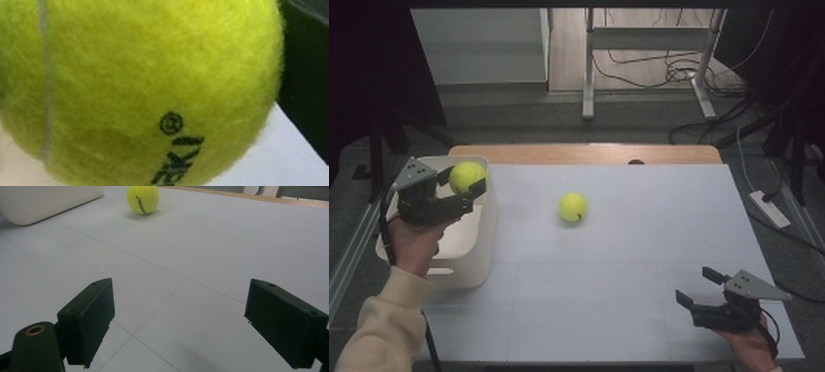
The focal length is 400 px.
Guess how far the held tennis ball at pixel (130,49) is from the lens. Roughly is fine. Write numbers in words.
eight centimetres

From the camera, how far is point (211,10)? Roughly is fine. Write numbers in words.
eight centimetres

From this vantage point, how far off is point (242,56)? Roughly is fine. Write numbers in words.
nine centimetres

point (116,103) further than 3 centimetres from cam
yes

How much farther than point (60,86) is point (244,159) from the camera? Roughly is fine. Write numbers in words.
twenty-eight centimetres

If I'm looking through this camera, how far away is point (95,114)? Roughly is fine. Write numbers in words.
eight centimetres

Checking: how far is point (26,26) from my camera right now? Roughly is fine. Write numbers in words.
eight centimetres

